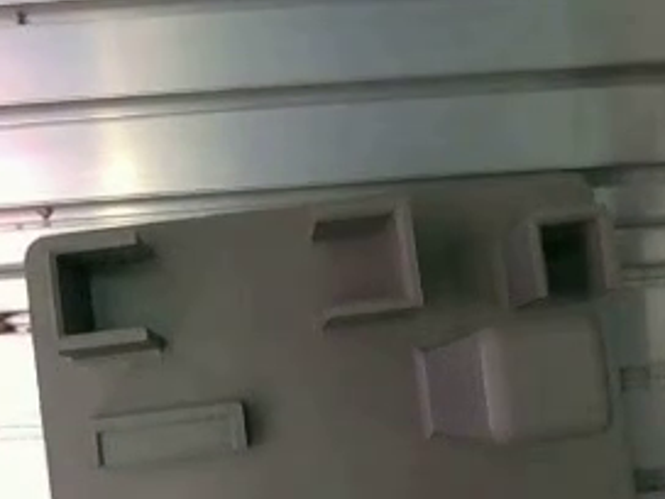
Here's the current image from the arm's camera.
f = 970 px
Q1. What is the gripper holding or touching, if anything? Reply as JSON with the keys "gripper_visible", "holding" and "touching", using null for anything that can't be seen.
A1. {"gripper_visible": false, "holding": null, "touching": null}

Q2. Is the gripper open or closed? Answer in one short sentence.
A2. No gripper is visible in this photo, so its state can't be told.

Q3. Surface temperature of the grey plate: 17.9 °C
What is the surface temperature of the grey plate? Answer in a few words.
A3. 17.9 °C

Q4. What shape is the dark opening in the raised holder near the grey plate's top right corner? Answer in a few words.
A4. Roughly rectangular

Q5. Checking: how far is the grey holder plate @ x=248, y=351 from my camera right now? (Unit: centimeters) Digits only.
A5. 35.9

